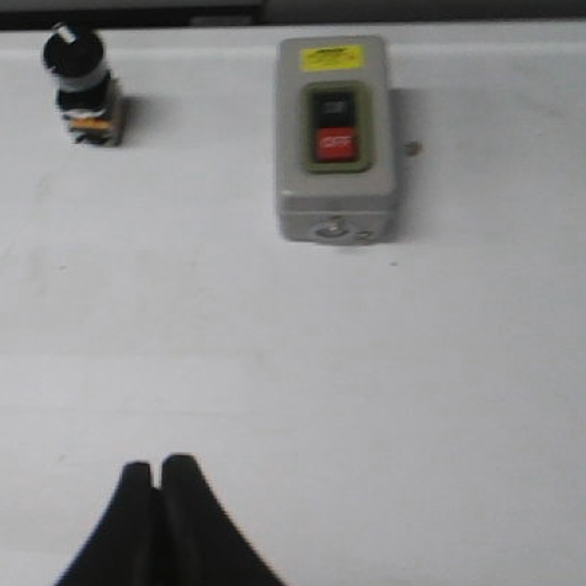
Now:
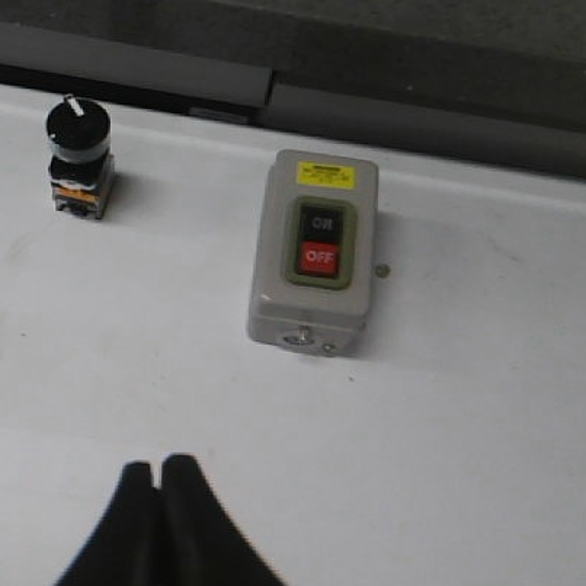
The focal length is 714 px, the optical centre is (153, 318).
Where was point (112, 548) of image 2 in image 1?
on the gripper
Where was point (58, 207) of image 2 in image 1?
[75, 139]
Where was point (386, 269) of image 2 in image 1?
[415, 146]
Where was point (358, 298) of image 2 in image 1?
[383, 178]
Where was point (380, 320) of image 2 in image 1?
[411, 198]
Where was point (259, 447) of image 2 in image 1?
[301, 339]
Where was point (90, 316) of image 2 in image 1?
[122, 240]
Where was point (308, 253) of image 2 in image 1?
[325, 140]
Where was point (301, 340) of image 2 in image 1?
[334, 231]
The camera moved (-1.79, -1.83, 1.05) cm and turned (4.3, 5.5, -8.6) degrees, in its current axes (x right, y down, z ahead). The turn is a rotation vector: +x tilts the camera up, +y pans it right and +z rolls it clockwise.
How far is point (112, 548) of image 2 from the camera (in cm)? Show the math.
In image 1: it moves with the camera, so can't triangulate
Depth ≈ 8.4 cm
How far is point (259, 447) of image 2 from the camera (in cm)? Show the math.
In image 1: (301, 339)
Lens distortion: small
With the camera's turn undone = (301, 339) rotated by (-4.3, -5.5, 8.6) degrees = (223, 409)
Parallax in y = 409 − 447 = -38 px
Pixels from centre = 409 − 318 = 91 px
Depth = (focal length × move down − pixels from centre × move ahead) / parallax = (714 × (-1.83) − 91 × 1.05) / (-38) = (-1306.62 − 95.55) / (-38) = -1402.17 / (-38) = 36.9 cm
